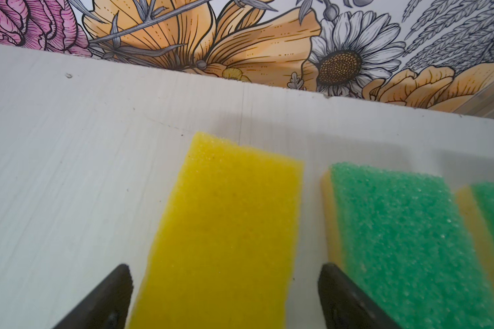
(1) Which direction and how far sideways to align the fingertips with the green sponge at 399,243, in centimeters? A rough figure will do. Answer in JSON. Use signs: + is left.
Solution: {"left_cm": -9}
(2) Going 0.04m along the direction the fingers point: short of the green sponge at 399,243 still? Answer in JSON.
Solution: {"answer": false}
